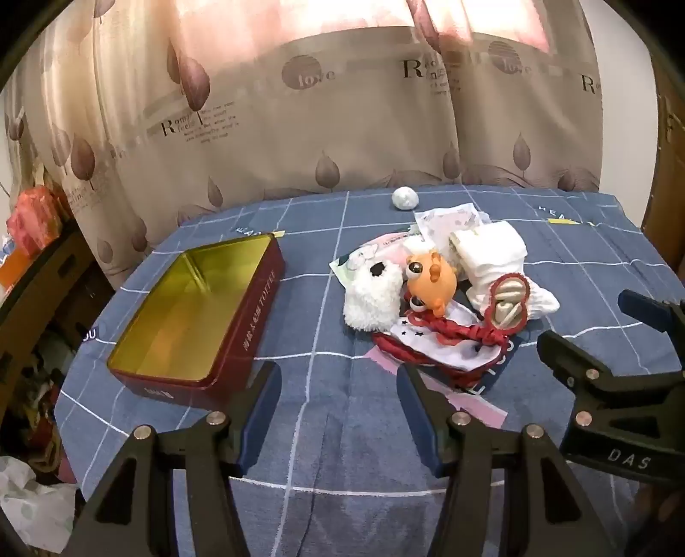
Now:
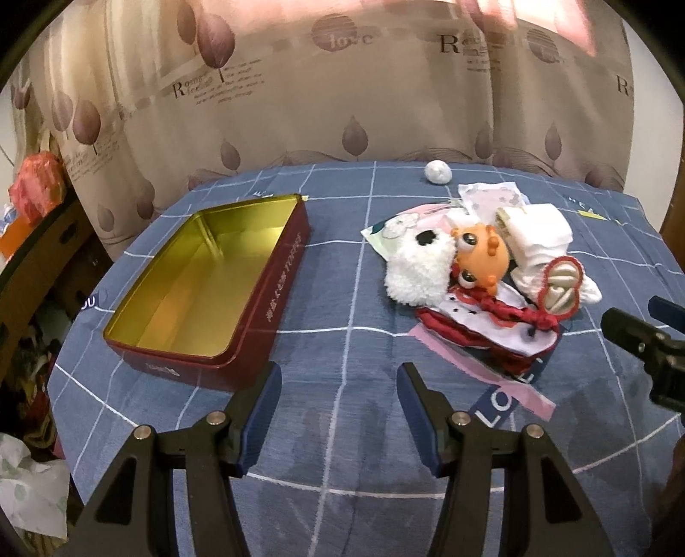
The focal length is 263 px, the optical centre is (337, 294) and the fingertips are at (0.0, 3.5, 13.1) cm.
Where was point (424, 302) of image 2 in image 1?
[377, 328]
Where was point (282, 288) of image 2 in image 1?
[257, 320]
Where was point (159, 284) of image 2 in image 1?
[155, 316]
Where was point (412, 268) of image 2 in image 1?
[362, 299]
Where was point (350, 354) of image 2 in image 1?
[313, 375]
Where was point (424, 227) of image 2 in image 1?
[378, 259]
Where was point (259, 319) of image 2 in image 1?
[236, 348]
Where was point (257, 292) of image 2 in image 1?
[234, 324]
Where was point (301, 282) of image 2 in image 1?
[275, 314]
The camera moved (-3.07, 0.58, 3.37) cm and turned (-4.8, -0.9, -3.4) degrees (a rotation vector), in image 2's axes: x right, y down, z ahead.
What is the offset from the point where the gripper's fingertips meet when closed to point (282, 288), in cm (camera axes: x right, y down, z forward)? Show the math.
Same point in image 1: (257, 320)
Lens distortion: too large to triangulate
Depth ~ 24.1 cm
Right of the camera = (x - centre x) * depth / focal length = (282 - 337) * 24.1 / 263 = -5.0 cm
Down from the camera = (y - centre y) * depth / focal length = (288 - 294) * 24.1 / 263 = -0.5 cm
From the fingertips = (right, down, depth) - fingertips = (-5.0, -0.5, 24.1) - (0.0, 3.5, 13.1) = (-5.0, -4.0, 11.0) cm
Between the fingers? no
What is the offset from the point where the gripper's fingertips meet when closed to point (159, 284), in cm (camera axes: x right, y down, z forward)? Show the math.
Same point in image 1: (155, 316)
Lens distortion: too large to triangulate
Depth ~ 27.2 cm
Right of the camera ~ -22.0 cm
Down from the camera ~ -1.3 cm
From the fingertips = (right, down, depth) - fingertips = (-22.0, -1.3, 27.2) - (0.0, 3.5, 13.1) = (-22.0, -4.8, 14.1) cm
Between the fingers? no
